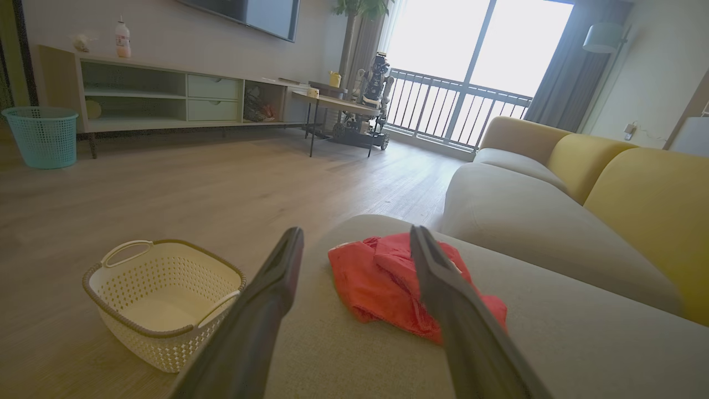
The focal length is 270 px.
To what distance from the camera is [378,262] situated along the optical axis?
33.3cm

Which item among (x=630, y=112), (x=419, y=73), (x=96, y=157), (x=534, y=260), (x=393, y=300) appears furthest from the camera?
(x=419, y=73)

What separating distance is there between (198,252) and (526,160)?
2.397m

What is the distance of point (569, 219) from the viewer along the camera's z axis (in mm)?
927

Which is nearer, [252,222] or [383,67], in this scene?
[252,222]

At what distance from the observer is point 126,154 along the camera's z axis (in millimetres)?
1546

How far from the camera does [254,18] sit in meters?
2.236

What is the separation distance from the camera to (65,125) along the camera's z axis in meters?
1.154

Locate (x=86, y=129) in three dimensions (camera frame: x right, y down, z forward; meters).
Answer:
(-1.340, -0.413, 1.293)

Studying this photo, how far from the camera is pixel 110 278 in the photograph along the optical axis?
62.4 centimetres

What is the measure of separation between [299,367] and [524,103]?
420.0cm

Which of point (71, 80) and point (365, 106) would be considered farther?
point (365, 106)

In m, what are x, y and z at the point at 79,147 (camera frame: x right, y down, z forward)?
(-1.601, -0.373, 1.503)

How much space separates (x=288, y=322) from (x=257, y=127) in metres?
2.979

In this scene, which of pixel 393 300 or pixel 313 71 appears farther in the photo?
pixel 313 71

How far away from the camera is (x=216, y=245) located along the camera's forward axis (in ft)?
3.228

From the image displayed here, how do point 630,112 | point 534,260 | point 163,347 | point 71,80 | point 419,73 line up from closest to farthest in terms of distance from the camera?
point 163,347, point 534,260, point 71,80, point 630,112, point 419,73

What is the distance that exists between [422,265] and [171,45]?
2460 mm

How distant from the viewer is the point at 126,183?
1250 mm

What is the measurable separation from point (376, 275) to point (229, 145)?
213.6 centimetres

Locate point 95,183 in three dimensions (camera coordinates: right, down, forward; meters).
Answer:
(-1.181, -0.131, 1.189)

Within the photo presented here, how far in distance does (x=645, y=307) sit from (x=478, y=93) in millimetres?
3880

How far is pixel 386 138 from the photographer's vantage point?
3.268 m
